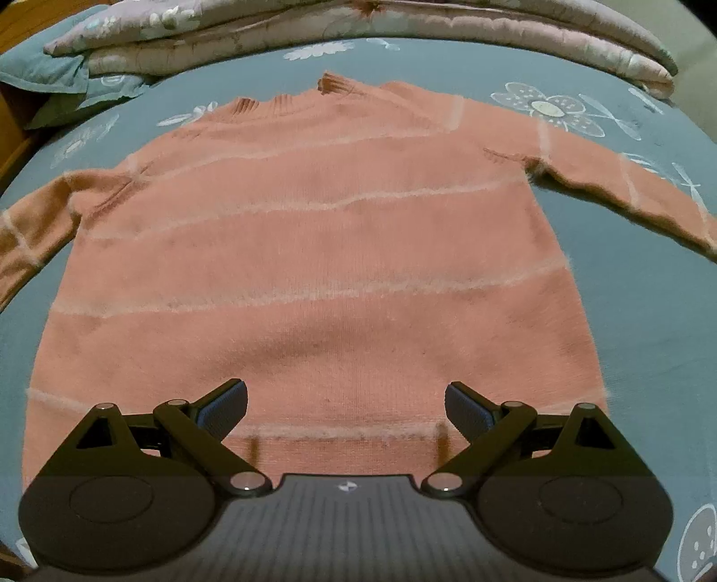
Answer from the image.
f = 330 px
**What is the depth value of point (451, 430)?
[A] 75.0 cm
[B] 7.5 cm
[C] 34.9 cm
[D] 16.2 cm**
D

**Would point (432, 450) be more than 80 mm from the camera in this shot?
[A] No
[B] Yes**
B

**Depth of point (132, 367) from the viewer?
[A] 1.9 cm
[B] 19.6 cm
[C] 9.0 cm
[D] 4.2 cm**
B

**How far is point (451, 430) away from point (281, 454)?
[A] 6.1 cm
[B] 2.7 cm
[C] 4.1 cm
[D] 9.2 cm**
D

